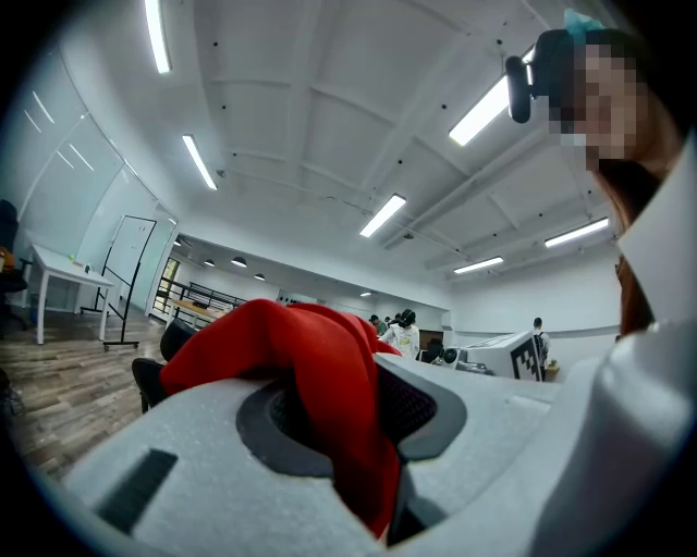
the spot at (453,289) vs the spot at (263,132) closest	The spot at (263,132).
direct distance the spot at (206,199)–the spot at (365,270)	4.83 m.
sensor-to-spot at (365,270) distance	4.49 m.
